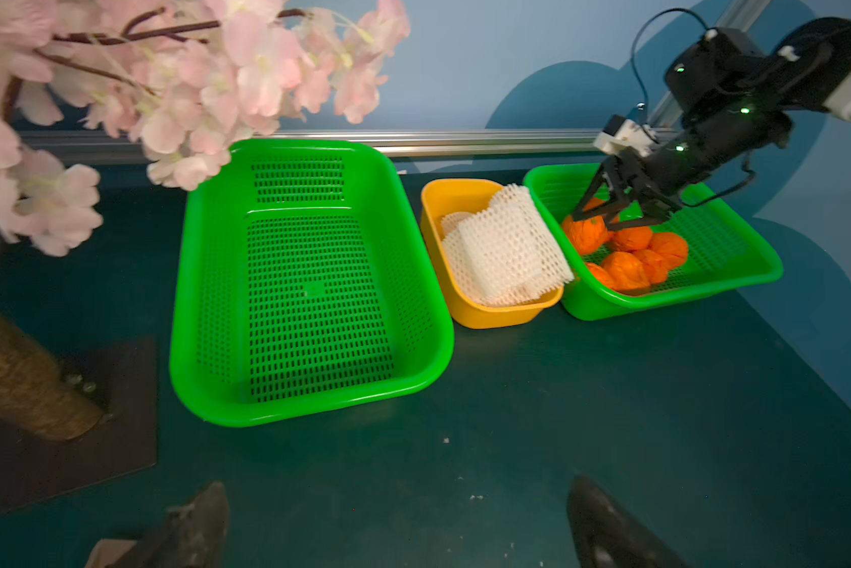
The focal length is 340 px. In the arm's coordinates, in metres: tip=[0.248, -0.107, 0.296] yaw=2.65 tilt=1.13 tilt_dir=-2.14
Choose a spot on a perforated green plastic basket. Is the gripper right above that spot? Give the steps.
Perforated green plastic basket: at (314, 320)
Spot straight below the gripper: (347, 533)
Gap right in the picture ≈ -0.061 m
Gap up in the picture ≈ 0.207 m
Picture right, in the arm's axes = (cos(yaw), sin(yaw)) = (cos(2.65), sin(2.65)) = (-0.882, 0.472)
Picture up, in the arm's axes = (-sin(yaw), cos(yaw)) = (-0.472, -0.882)
Move = gap right * picture right + gap up * picture up = -0.061 * (-0.882, 0.472) + 0.207 * (-0.472, -0.882) = (-0.044, -0.211) m
Target = tip + move = (0.248, -0.107) + (-0.044, -0.211) = (0.204, -0.318) m
Length of the move = sqrt((-0.044)^2 + (-0.211)^2) = 0.216 m
Lined up (within 0.02 m)? 0.216 >= 0.02, so no
